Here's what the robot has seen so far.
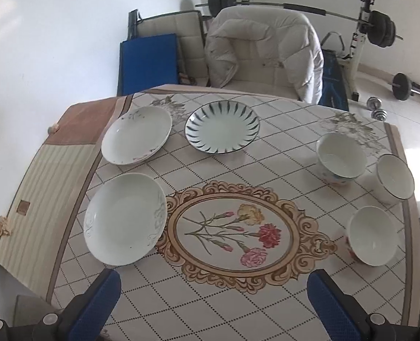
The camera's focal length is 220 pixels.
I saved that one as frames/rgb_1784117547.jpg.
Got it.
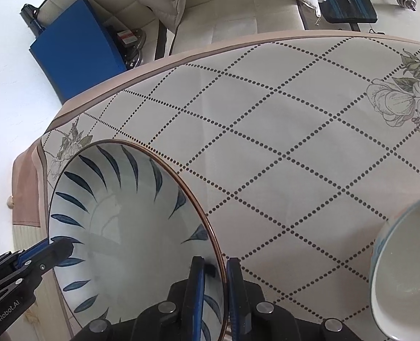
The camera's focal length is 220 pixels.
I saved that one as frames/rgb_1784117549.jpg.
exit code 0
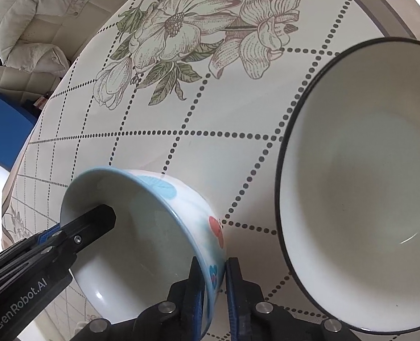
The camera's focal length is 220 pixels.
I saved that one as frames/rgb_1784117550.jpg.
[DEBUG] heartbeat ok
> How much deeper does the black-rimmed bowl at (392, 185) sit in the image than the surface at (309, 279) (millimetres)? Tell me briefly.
27 millimetres behind.
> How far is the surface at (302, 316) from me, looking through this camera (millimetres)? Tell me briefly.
124 millimetres.
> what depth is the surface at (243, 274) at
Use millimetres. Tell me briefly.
That's 141 millimetres.
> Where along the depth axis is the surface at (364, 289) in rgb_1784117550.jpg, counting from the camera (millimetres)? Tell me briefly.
About 71 millimetres from the camera.
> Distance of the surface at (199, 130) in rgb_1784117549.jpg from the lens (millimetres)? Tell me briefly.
Depth: 236 millimetres.
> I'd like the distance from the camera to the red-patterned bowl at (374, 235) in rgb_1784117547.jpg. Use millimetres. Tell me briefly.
338 millimetres from the camera.
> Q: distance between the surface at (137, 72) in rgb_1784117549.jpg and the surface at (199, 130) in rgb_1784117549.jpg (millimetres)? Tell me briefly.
They're about 158 millimetres apart.
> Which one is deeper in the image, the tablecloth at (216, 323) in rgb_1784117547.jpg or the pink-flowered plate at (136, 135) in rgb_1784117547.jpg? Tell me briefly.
the pink-flowered plate
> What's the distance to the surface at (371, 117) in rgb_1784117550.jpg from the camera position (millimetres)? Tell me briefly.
Maybe 99 millimetres.
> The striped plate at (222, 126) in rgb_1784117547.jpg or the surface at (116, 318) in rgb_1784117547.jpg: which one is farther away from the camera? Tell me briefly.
I think the striped plate at (222, 126) in rgb_1784117547.jpg.
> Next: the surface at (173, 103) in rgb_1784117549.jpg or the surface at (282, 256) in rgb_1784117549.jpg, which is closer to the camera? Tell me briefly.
The surface at (282, 256) in rgb_1784117549.jpg is nearer the lens.
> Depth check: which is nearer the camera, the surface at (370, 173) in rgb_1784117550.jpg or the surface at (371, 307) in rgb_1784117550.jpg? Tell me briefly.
Looks like the surface at (371, 307) in rgb_1784117550.jpg.
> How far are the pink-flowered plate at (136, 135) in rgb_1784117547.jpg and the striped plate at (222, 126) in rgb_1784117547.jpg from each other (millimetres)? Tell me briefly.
About 238 millimetres, straight-line.
